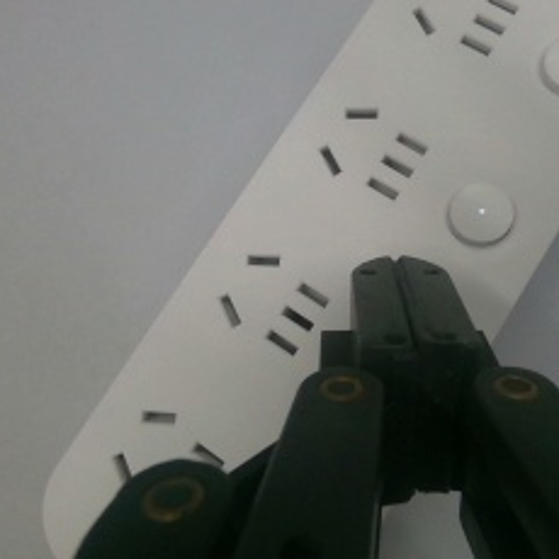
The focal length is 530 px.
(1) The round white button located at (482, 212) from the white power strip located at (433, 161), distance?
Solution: 1.6 cm
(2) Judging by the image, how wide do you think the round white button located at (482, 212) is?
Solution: 1.4 cm
